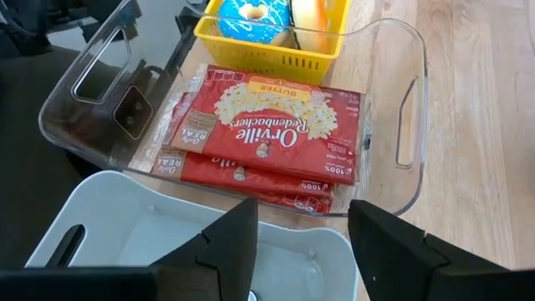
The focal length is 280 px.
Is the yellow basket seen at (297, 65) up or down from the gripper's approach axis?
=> up
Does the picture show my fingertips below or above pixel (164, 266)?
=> above
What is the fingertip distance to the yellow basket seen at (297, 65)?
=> 0.223 metres
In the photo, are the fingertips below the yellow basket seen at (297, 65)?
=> yes
